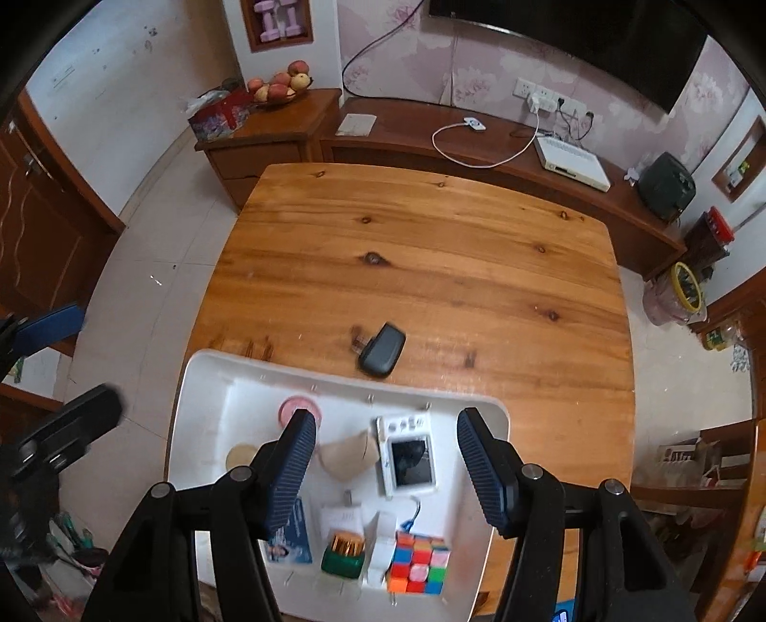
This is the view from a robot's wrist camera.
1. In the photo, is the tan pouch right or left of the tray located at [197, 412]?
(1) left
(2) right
(2)
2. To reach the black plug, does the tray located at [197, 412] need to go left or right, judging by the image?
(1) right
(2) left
(1)
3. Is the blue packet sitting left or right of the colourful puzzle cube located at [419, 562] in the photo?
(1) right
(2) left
(2)
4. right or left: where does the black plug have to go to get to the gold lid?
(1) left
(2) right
(1)
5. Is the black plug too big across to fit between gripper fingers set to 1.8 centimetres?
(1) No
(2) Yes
(2)
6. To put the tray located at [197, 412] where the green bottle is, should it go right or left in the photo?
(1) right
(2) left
(1)
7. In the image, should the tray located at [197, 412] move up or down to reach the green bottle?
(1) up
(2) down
(2)
